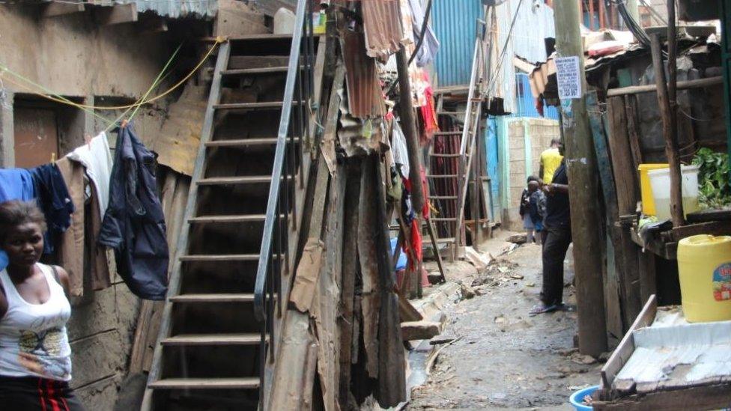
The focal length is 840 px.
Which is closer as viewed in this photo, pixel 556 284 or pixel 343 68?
pixel 343 68

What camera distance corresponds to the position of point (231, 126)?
7.46 m

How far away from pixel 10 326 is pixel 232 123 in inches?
148

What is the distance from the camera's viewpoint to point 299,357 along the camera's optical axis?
5.95m

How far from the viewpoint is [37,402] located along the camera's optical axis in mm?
4043

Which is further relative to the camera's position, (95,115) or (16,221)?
(95,115)

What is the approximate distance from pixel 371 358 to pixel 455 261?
30.6ft

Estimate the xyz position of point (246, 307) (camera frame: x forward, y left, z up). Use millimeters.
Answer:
(6793, 964, -827)

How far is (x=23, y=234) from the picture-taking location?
413 centimetres

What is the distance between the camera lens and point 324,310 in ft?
21.6

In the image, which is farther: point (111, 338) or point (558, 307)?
point (558, 307)

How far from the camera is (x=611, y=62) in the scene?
941cm

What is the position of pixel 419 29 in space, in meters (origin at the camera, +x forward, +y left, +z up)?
(9.48, -0.61, 1.99)

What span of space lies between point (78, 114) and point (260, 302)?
229 centimetres

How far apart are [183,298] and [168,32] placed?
8.40 ft

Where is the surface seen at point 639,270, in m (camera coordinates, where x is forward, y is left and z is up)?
(7.65, -2.51, -0.60)

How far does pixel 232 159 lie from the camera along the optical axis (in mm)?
7352

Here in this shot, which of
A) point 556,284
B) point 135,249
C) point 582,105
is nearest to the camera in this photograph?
point 135,249

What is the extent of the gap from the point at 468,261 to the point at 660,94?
11.3 meters

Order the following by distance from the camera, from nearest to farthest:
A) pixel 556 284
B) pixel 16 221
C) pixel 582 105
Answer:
pixel 16 221
pixel 582 105
pixel 556 284

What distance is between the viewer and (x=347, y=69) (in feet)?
24.0

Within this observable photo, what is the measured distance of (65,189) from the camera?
528 cm

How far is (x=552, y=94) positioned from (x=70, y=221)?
25.8 ft
